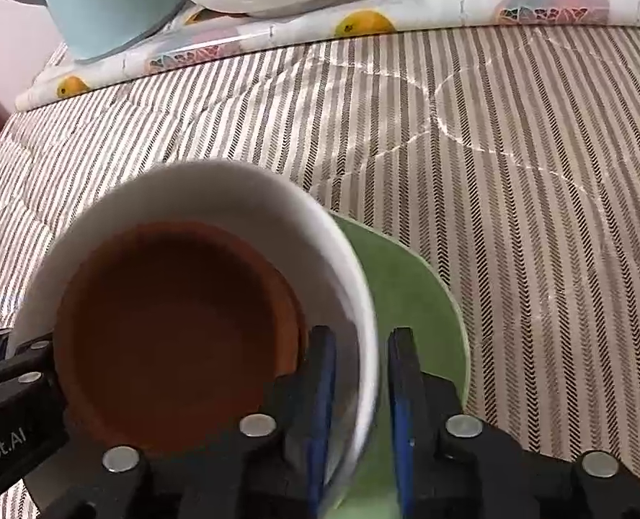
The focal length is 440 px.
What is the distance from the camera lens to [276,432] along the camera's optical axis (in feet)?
0.266

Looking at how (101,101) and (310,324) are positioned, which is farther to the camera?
(101,101)

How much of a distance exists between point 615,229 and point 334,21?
0.205m

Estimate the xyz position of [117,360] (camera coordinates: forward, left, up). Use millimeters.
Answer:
(122, 61, -31)

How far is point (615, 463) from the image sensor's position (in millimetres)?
62

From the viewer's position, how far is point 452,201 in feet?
0.629

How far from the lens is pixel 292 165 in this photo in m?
0.223

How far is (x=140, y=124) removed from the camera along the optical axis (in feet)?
0.915

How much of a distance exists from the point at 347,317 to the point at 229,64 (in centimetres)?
23.6

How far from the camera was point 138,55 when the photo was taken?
0.290 meters

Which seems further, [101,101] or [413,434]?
[101,101]

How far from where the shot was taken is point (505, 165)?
193 mm

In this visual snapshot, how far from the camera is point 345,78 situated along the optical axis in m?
0.247

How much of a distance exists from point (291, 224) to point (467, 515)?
0.089 meters

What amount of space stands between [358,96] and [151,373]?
7.21 inches

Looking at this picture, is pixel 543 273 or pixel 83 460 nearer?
pixel 83 460

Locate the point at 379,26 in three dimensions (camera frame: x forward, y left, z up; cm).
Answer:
(25.0, -3.5, 14.6)

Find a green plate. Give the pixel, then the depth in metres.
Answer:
(421, 307), 0.146 metres
